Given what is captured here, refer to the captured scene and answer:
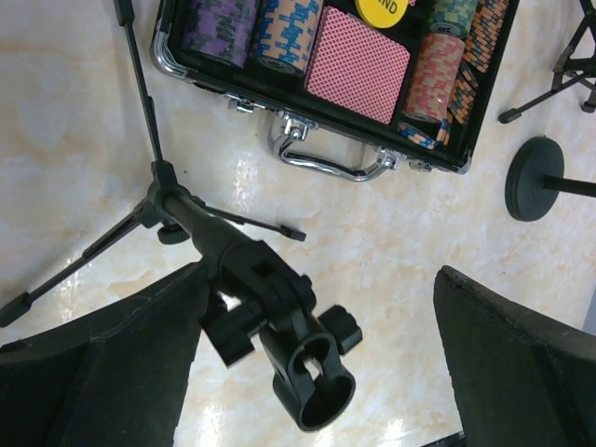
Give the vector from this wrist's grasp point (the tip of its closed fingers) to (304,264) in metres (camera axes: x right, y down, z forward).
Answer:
(0.000, 0.017, 0.215)

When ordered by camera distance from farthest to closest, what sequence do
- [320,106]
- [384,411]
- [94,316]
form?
1. [384,411]
2. [320,106]
3. [94,316]

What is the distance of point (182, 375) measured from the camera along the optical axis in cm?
12.5

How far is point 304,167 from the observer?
1.083ft

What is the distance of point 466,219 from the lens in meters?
0.466

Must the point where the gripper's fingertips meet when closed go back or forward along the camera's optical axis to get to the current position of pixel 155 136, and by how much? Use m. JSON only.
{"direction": "forward", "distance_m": 0.115}

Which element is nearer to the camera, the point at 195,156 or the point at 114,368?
the point at 114,368

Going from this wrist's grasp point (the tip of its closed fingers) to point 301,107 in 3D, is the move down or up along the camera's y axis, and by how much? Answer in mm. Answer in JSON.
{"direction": "up", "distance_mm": 100}

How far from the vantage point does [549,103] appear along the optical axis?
1.620ft

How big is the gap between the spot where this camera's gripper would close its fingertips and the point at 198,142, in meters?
0.179

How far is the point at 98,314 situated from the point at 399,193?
34.1 cm

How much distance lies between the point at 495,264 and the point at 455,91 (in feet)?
0.877

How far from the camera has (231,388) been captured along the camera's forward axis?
0.358 meters

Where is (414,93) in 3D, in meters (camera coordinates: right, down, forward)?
(0.099, -0.110, 0.335)

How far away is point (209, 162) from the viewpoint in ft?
0.979

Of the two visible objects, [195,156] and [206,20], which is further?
[195,156]

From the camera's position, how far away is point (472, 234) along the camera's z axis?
1.569 feet

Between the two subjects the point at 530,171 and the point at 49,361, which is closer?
the point at 49,361

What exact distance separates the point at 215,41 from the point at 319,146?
13.1cm

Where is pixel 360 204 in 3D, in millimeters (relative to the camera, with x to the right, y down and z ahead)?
(60, -18, 379)

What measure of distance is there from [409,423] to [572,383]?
51.3 centimetres

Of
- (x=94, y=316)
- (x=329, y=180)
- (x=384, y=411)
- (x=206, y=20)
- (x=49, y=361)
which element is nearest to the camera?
(x=49, y=361)

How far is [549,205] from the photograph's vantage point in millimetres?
523

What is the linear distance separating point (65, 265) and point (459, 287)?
250 millimetres

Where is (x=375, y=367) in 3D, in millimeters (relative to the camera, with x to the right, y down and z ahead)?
(88, 162, 449)

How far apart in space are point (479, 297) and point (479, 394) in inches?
1.00

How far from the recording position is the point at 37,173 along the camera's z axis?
24.8 centimetres
